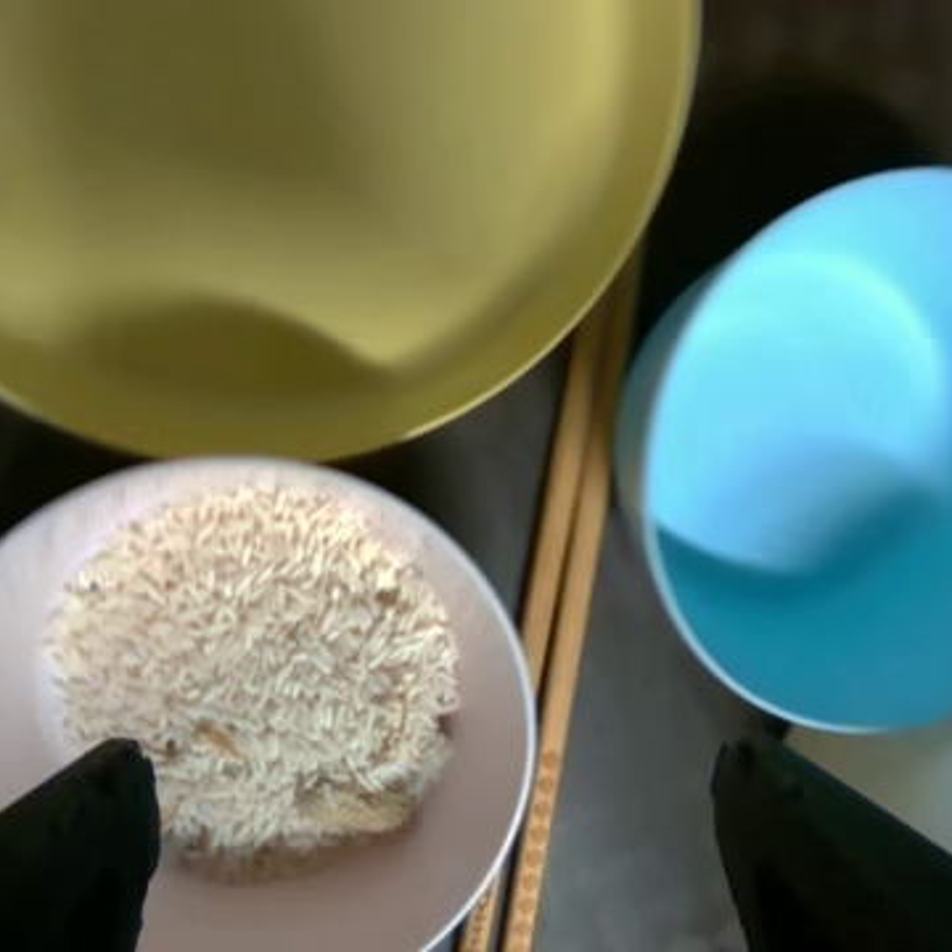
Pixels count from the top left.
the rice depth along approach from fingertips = 3.5in
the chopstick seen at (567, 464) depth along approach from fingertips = 4.8in
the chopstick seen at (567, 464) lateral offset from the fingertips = 1.4in right
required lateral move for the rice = left
